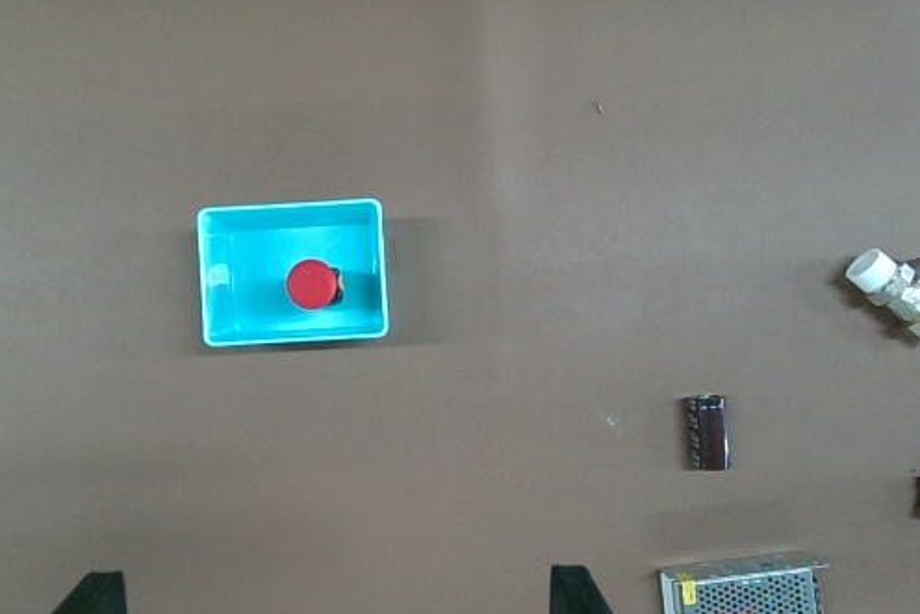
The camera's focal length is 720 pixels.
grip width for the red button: 41mm.
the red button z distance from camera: 550mm.
